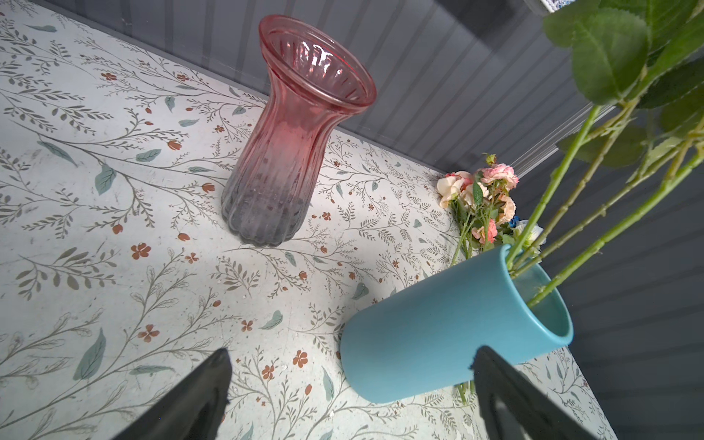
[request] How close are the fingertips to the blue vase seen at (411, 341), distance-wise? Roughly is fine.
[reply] 13 cm
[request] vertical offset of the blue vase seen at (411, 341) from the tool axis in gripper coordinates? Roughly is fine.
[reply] 9 cm down
